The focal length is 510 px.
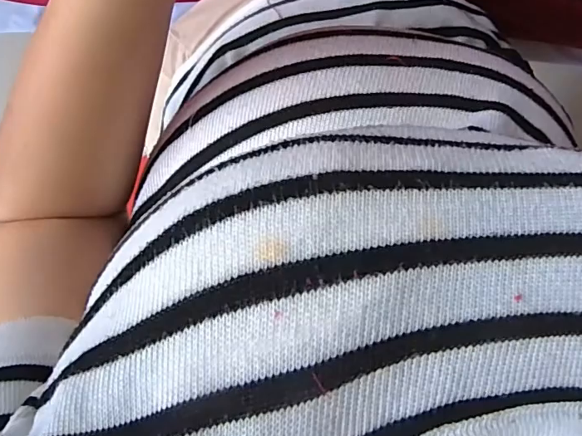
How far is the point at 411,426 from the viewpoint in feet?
0.405

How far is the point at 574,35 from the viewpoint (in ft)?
1.567

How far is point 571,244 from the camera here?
131 millimetres

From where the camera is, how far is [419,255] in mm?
128

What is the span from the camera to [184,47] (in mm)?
367

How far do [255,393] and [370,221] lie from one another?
0.053 meters

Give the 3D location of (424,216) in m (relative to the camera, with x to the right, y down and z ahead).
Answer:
(0.035, 0.000, 0.134)

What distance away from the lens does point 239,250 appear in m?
0.131

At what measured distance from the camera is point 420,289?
12.7 cm

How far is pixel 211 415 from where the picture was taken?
118 mm

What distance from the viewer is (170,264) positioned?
13.7cm

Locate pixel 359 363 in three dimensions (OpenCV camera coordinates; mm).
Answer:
(16, 36, 122)

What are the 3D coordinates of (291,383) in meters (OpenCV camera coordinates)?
(-0.001, 0.040, 0.120)

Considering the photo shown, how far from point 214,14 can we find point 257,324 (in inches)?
11.74

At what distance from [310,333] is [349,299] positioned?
1.3cm
